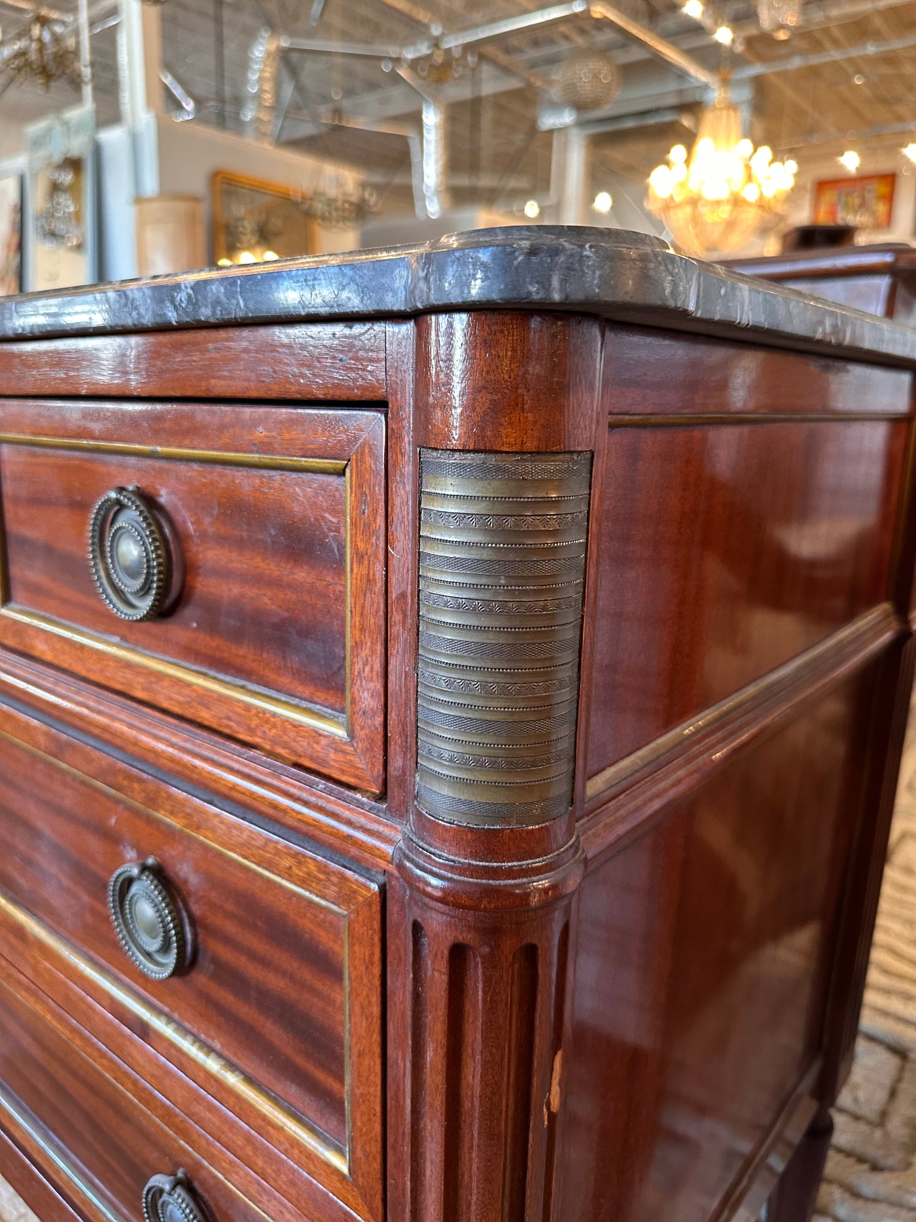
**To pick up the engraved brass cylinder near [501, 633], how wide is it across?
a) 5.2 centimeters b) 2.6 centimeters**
a

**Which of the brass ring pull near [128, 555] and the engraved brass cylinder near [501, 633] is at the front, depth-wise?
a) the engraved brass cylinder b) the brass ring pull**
a

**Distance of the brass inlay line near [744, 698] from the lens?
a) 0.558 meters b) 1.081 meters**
a

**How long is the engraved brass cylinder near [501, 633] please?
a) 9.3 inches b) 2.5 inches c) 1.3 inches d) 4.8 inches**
d

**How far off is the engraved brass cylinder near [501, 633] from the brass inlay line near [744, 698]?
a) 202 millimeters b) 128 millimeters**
a

